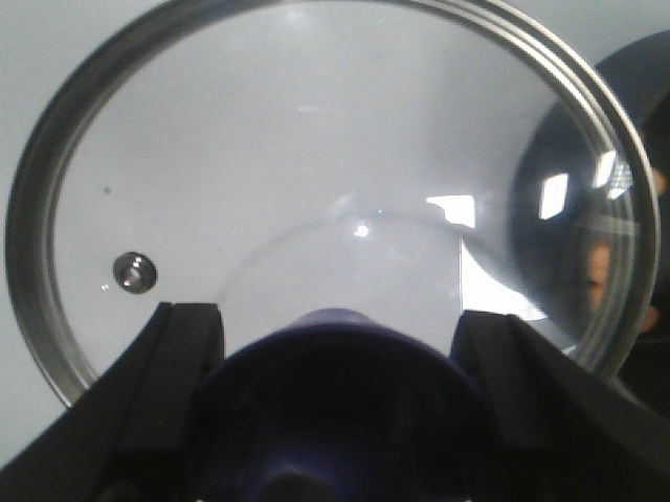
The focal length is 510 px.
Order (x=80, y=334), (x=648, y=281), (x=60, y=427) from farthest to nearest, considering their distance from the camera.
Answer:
(x=80, y=334), (x=648, y=281), (x=60, y=427)

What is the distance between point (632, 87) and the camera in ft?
0.80

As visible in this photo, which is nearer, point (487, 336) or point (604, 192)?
point (487, 336)

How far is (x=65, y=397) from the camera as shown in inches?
7.77

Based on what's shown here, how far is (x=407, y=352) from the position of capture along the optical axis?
0.293 ft

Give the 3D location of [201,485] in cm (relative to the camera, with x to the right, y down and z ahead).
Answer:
(-2.3, 4.4, 8.9)

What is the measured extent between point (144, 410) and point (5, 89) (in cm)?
22.2

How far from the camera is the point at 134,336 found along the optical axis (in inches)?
10.44

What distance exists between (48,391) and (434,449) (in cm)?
25.2

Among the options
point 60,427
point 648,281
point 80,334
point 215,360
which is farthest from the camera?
point 80,334

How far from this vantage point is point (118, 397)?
7.9 cm

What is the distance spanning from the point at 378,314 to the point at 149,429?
0.658ft

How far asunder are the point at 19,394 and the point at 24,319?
0.11 metres

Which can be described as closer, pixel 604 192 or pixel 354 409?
pixel 354 409

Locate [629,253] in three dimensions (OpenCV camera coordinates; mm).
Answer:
(105, 9, 184)

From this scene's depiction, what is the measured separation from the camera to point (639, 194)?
0.18m

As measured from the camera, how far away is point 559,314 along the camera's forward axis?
10.16 inches

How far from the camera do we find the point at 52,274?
0.635ft

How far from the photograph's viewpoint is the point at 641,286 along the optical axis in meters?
0.18

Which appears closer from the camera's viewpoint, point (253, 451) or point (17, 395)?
point (253, 451)

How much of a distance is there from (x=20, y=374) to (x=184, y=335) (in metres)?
0.23

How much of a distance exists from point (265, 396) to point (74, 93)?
0.448 feet

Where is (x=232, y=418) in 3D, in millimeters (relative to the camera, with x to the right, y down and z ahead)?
(-18, 34, 91)
